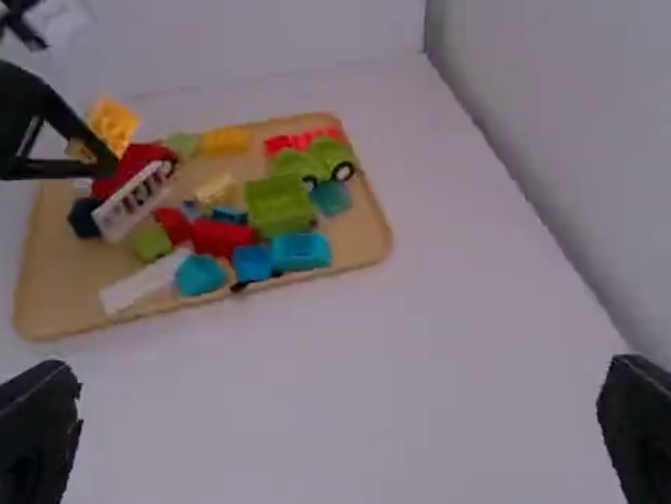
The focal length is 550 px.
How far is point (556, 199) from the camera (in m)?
0.611
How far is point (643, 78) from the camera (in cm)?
45.0
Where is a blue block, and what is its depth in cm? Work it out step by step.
Pixel: (297, 251)
Edges: (272, 252), (329, 252)
Apparent size = 329 - 272 = 57 px
Real size ≈ 5.7 cm
Depth = focal length * real size / apparent size = 550 * 5.7 / 57 = 55.0 cm
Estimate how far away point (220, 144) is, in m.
0.691
